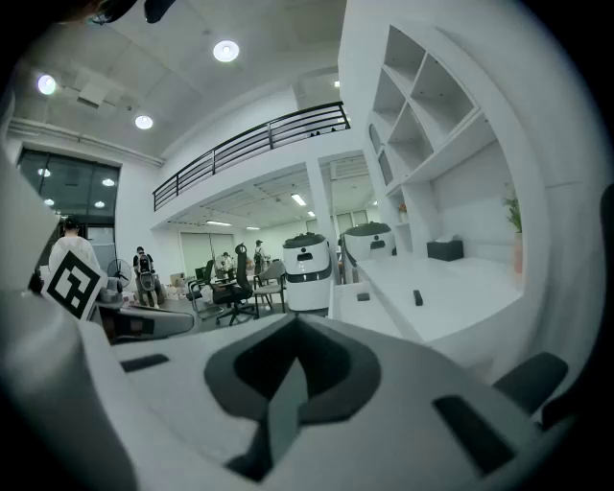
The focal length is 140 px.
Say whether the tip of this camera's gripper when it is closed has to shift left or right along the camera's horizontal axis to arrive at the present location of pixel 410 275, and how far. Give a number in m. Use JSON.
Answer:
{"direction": "right", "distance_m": 0.518}

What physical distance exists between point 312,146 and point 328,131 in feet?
1.955

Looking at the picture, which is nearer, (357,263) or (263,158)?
(357,263)

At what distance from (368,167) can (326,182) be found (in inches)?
71.34

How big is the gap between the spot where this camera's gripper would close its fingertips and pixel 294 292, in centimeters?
155.9

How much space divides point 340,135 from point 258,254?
3909 mm

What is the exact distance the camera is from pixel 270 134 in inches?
98.58

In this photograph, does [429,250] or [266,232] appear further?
[266,232]

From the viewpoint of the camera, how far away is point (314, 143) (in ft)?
7.227

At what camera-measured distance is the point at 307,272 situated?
1.544m

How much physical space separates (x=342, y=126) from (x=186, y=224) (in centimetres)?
594.7

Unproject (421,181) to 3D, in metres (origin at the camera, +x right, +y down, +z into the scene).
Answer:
(0.819, -0.427, 0.755)

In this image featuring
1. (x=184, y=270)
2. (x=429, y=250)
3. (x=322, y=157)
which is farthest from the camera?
(x=184, y=270)

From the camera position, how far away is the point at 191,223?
485.9cm

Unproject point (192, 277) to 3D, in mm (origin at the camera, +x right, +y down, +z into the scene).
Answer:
(-3911, 1180, 4553)

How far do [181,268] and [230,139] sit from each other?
4.741 metres

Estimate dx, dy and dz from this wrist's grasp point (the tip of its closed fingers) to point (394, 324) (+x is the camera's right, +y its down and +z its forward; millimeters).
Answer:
(364, 243, 339)

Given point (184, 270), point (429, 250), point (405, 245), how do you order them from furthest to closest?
point (184, 270), point (405, 245), point (429, 250)

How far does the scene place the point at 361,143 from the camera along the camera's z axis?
198.6 cm

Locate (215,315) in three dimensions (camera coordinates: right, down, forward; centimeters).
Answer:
(-146.9, 123.9, 219.4)

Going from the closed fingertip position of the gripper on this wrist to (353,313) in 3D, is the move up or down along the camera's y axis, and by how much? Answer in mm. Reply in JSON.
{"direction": "down", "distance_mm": 259}

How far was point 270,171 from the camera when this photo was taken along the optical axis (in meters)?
2.410

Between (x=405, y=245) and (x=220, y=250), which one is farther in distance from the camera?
(x=220, y=250)

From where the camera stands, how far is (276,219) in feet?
16.969

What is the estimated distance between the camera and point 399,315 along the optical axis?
1.094ft

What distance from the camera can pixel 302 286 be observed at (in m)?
1.551

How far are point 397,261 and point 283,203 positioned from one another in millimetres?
4116
